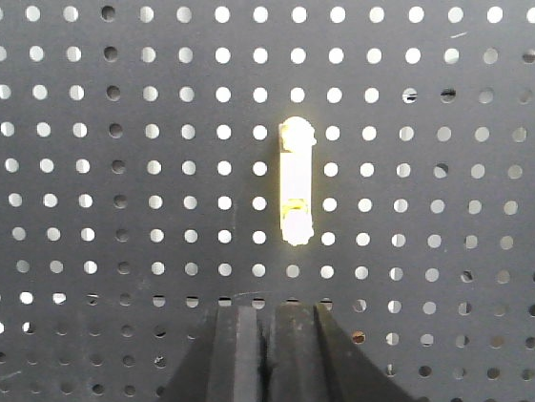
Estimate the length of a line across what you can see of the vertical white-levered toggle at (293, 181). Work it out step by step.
Physical span ≈ 1.4 cm
Edges: (279, 181), (311, 181)
Apparent span = 311 - 279 = 32 px
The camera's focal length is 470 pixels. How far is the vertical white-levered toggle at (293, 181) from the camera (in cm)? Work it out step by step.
Depth = focal length * physical span / apparent span = 470 * 1.4 / 32 = 20.6 cm
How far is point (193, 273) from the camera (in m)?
0.218
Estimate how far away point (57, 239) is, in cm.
21.6
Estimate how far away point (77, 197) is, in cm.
21.3
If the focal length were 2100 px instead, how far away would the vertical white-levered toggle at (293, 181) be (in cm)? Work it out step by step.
Depth = focal length * physical span / apparent span = 2100 * 1.4 / 32 = 91.9 cm
